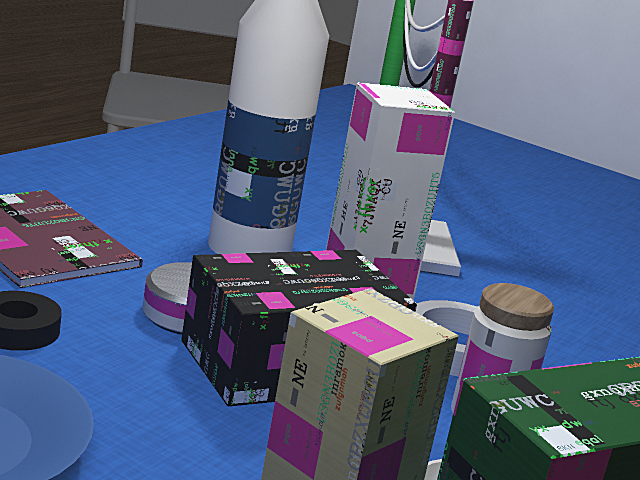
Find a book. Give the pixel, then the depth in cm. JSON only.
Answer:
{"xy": [54, 242], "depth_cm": 108.4}

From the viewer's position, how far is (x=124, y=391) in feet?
2.860

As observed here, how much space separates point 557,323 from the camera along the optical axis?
1.132 meters

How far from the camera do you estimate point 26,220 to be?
112.2 cm

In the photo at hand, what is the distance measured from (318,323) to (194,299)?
335 mm

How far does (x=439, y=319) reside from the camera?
1065 millimetres

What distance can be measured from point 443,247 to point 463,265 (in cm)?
3.0

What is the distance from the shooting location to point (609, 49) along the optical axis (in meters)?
1.650

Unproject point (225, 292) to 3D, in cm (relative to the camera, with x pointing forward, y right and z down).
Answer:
(87.5, -7.3, 4.1)

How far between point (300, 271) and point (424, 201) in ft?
0.516

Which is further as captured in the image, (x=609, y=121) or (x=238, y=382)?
(x=609, y=121)

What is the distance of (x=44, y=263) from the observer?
1038 mm

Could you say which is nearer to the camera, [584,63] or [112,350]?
[112,350]

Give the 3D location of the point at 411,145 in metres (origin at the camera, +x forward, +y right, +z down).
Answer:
(1.003, 0.081, -0.084)

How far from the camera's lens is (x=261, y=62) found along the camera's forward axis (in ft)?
3.493

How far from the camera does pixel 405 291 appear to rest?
3.490 feet

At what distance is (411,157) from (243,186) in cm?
18.9

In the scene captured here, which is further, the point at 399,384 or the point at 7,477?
the point at 7,477
